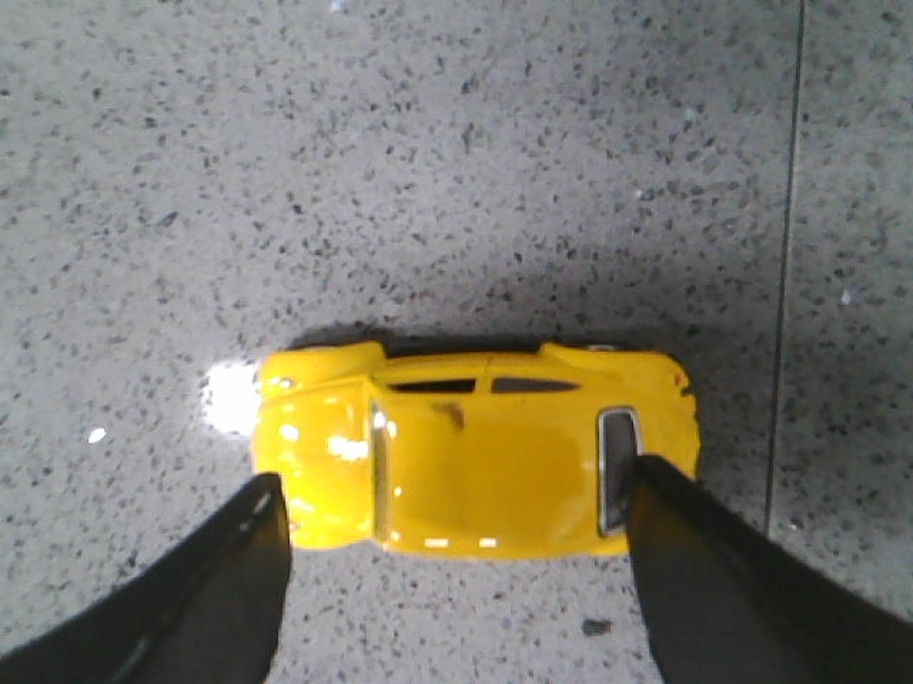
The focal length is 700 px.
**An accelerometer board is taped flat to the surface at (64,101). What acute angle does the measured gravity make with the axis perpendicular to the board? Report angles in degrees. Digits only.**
0

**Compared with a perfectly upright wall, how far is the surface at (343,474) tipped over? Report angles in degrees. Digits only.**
77

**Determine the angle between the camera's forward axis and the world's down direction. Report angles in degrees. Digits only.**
9

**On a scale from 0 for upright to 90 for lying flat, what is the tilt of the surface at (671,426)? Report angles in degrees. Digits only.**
48

